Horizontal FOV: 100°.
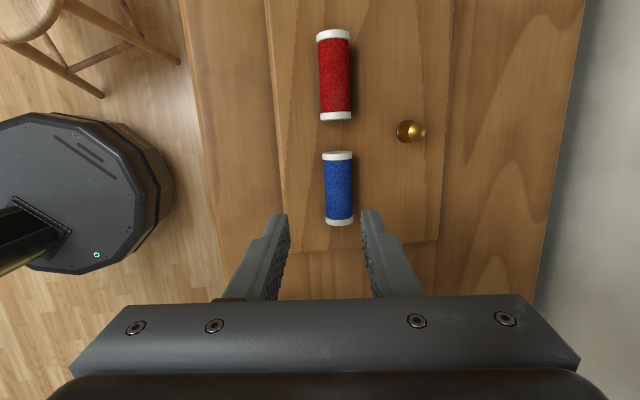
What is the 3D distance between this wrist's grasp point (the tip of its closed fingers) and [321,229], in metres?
0.070

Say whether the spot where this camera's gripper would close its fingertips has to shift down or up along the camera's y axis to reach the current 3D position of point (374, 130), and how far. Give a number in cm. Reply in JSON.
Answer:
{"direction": "up", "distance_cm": 7.2}

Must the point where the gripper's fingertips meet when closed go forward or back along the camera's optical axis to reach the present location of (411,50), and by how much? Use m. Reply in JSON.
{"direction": "forward", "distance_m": 0.041}

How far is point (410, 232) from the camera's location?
0.797ft

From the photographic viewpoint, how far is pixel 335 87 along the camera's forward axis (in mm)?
184

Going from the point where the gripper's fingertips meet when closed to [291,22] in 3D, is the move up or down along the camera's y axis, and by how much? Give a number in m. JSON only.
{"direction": "up", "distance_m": 0.141}

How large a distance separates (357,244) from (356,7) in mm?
183

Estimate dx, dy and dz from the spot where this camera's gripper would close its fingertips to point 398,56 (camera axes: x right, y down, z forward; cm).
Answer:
(5.6, -12.4, 4.1)

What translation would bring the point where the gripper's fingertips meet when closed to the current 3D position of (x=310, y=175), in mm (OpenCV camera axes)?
(-11, -36, 56)

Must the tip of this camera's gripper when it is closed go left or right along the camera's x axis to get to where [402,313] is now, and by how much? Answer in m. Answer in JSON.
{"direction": "right", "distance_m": 0.018}

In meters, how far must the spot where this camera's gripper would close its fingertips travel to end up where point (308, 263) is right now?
0.100

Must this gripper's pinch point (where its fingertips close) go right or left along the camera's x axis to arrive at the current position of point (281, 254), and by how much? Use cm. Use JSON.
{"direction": "left", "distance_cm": 2.3}

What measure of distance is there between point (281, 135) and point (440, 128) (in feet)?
0.426

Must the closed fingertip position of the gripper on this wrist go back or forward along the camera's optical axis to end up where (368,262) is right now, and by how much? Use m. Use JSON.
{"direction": "back", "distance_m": 0.038}

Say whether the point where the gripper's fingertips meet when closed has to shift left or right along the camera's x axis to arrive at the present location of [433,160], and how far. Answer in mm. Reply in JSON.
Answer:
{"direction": "right", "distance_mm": 93}

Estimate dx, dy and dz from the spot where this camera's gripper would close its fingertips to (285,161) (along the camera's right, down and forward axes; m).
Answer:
(-0.030, -0.046, 0.051)

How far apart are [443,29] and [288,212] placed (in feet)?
0.604

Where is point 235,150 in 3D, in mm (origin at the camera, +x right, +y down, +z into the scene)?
(-69, -40, 219)

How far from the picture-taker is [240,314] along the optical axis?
71 mm

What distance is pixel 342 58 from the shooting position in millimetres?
181
